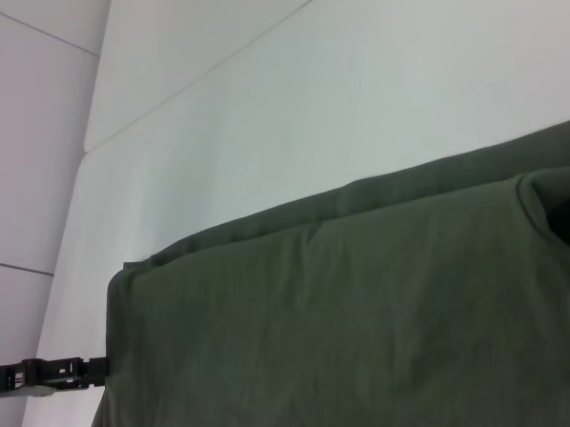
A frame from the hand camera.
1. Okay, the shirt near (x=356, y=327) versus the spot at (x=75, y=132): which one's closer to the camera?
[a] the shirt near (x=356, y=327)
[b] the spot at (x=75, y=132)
a
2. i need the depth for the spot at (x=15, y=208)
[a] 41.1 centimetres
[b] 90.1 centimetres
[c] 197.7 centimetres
b
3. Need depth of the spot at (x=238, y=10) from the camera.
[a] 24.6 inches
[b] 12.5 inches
a
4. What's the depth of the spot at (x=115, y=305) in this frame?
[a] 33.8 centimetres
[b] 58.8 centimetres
b
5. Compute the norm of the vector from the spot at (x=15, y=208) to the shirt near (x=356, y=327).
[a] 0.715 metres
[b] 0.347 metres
a
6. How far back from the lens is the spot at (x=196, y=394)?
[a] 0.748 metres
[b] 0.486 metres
b
